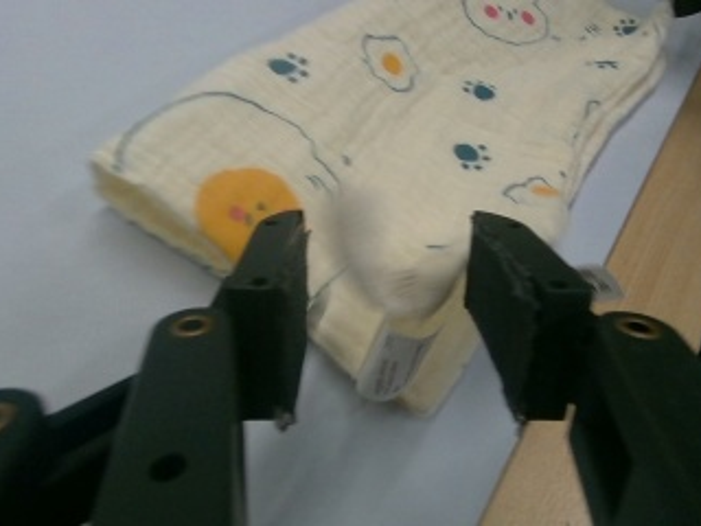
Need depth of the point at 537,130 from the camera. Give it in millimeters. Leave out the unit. 210
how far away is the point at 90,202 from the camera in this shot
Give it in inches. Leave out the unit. 6.4
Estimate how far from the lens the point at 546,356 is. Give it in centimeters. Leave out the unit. 8.0
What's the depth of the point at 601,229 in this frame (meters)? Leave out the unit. 0.199
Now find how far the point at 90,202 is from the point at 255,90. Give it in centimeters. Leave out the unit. 6.8
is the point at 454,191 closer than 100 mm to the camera no
